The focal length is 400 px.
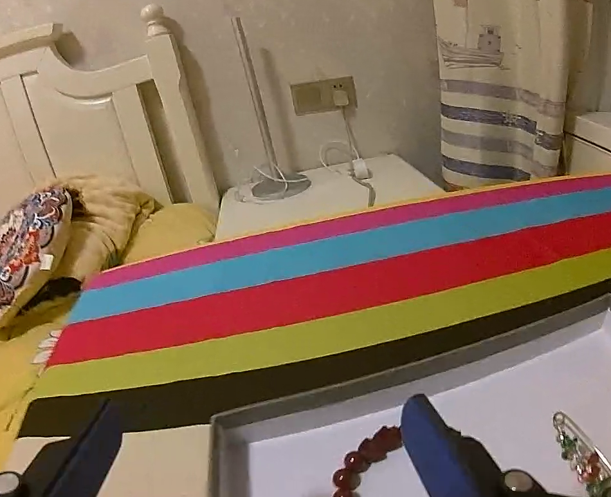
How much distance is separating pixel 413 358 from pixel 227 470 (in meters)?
0.15

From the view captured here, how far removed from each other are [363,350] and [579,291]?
0.20 meters

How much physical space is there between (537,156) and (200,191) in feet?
2.73

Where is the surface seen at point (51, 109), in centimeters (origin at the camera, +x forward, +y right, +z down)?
(89.0, -68.5, -41.3)

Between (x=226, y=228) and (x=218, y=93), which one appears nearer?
(x=226, y=228)

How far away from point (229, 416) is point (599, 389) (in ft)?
0.78

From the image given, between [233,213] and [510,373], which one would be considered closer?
[510,373]

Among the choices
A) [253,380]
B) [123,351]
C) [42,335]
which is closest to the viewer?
[253,380]

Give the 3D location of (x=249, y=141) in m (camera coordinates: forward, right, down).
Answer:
(1.072, -0.151, -0.301)

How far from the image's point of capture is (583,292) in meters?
0.28

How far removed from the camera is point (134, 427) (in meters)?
0.24

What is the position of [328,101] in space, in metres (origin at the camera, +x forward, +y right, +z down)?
(1.049, 0.069, -0.408)

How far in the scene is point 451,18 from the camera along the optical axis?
2.404 ft

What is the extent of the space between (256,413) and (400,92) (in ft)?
3.45

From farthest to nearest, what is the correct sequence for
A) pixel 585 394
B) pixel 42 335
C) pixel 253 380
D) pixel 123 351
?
pixel 42 335 → pixel 123 351 → pixel 253 380 → pixel 585 394

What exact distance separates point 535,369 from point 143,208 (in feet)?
3.24

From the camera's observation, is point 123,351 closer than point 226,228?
Yes

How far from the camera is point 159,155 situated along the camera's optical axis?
3.359 feet

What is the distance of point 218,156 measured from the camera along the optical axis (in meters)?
1.08

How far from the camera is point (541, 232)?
374 mm

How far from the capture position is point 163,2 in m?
0.86

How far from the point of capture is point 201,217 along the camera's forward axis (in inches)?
38.20

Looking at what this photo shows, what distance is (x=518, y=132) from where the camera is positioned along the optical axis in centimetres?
75.5
